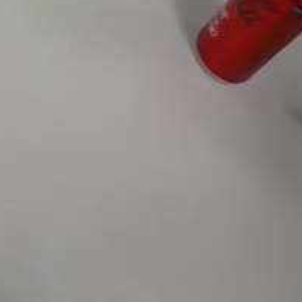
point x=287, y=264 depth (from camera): 39.3 centimetres
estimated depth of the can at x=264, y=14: 38.2 centimetres
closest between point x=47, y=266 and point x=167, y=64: point x=47, y=266
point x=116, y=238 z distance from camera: 34.8 centimetres
